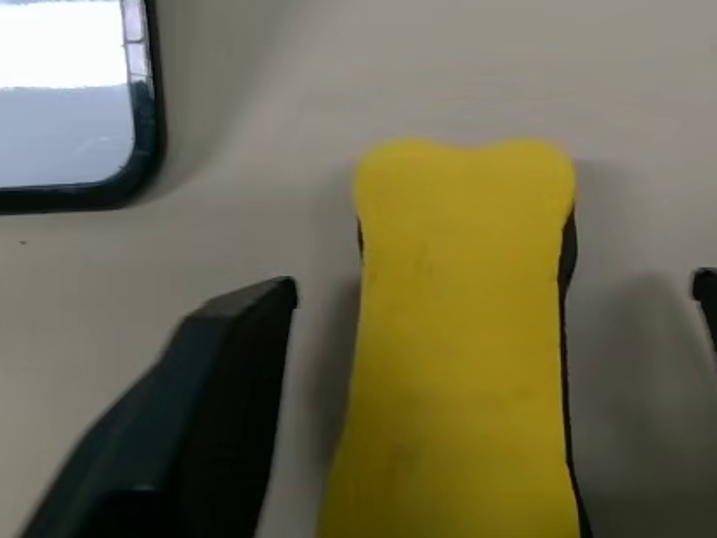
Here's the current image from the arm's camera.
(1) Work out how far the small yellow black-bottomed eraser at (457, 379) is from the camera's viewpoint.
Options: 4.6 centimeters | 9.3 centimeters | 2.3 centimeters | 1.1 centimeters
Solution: 9.3 centimeters
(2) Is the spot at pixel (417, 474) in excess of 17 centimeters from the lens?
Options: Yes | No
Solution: No
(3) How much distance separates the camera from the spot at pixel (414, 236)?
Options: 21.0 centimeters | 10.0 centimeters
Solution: 10.0 centimeters
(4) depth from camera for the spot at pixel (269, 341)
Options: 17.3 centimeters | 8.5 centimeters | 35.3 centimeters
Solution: 8.5 centimeters
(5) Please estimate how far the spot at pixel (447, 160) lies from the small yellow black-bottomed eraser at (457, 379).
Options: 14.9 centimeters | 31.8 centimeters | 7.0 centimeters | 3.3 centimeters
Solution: 3.3 centimeters
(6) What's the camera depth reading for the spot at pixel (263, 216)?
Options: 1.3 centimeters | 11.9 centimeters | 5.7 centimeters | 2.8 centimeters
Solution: 11.9 centimeters
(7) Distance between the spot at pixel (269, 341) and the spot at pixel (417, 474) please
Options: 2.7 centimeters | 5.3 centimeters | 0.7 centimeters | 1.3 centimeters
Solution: 2.7 centimeters
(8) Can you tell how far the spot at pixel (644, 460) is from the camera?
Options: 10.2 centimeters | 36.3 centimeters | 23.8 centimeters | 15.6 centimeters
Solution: 10.2 centimeters
